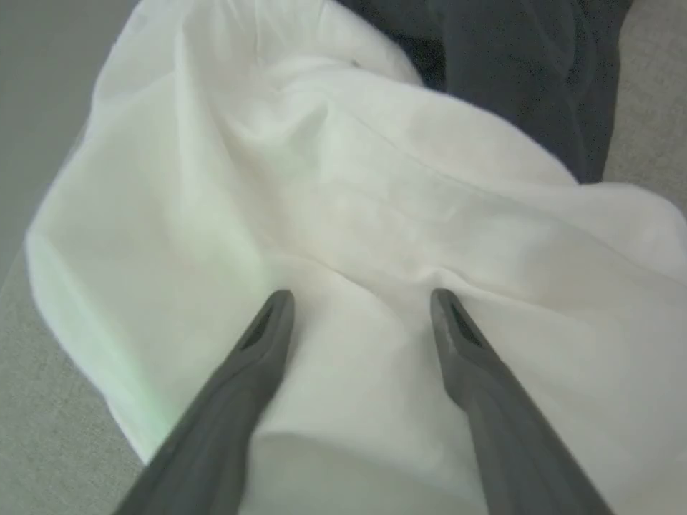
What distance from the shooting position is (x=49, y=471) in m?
0.201

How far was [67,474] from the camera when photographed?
197 mm

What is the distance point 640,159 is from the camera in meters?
0.146

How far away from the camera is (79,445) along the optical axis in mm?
198

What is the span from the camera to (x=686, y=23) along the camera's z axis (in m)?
0.159

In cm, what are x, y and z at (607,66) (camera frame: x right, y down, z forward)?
(12.2, -8.9, 14.6)

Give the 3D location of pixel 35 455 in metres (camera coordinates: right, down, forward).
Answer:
(-0.173, 0.111, 0.206)

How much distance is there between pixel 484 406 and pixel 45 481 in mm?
252

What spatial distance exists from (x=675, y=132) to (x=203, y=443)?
21.9 cm

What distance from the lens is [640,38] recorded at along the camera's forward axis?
15.9 centimetres

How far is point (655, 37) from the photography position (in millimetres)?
158

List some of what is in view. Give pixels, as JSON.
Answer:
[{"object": "crumpled shirt", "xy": [378, 179]}]

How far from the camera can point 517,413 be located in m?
0.062
